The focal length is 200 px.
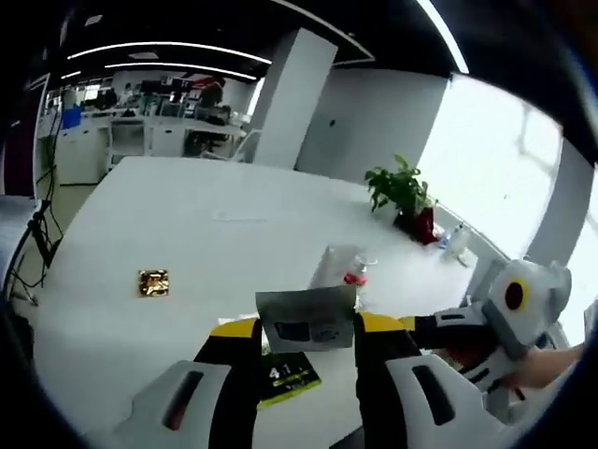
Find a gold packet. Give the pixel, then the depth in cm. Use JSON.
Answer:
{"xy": [153, 282], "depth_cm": 27.6}

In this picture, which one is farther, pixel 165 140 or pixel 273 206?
pixel 165 140

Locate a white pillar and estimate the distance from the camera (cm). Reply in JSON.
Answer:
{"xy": [289, 94], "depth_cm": 238.8}

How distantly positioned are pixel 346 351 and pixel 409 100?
2.99m

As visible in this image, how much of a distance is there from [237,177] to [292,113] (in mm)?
2254

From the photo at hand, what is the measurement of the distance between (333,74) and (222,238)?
404.2cm

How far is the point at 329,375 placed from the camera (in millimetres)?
251

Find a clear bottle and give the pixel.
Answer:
[458,238]

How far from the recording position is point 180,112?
2857 mm

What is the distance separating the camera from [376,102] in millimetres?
2491

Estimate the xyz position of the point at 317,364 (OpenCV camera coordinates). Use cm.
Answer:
(2.3, 23.1, 26.6)

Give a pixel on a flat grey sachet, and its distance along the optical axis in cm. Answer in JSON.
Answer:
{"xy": [308, 315], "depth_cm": 11.2}

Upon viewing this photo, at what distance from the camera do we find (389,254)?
694 mm

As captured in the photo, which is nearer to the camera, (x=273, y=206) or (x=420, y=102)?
(x=273, y=206)

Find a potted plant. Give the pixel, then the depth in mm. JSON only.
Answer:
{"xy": [402, 186], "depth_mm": 885}

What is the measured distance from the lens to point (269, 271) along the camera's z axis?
0.43 metres

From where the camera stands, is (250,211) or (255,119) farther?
(255,119)

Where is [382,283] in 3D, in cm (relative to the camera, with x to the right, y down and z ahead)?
(22.9, 17.3, 51.9)

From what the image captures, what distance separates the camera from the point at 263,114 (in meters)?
2.49

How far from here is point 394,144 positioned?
2.36 m

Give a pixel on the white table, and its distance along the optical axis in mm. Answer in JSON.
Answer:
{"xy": [187, 224], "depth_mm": 454}

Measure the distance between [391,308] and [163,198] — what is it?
29.00 inches

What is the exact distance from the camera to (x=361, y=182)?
286.4cm
